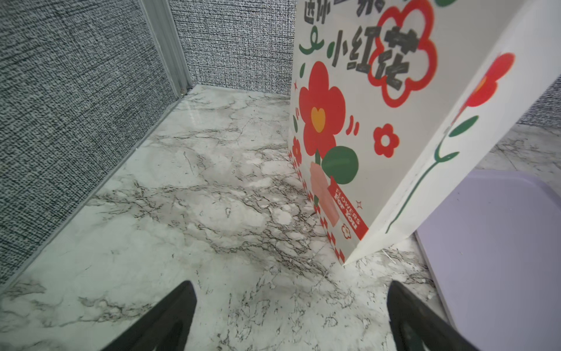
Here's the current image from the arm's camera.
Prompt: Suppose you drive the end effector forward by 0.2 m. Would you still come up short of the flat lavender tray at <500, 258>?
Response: nope

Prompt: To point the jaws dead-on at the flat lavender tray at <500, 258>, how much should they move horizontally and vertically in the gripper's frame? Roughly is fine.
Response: You'd move 29 cm right and 12 cm down.

